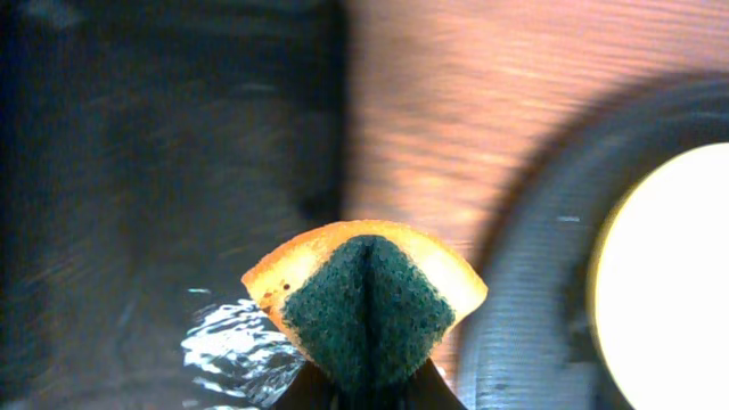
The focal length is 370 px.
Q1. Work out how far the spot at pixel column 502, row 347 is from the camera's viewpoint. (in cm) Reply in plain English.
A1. Approximately 22.5 centimeters.

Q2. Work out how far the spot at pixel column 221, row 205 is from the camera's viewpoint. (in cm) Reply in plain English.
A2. Approximately 20.5 centimeters.

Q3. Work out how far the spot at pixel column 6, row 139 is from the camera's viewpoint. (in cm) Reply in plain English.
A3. Approximately 19.0 centimeters.

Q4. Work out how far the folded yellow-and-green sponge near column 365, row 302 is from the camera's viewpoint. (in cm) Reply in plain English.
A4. Approximately 7.1 centimeters.

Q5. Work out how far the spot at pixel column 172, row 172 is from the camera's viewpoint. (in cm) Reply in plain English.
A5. Approximately 20.1 centimeters.

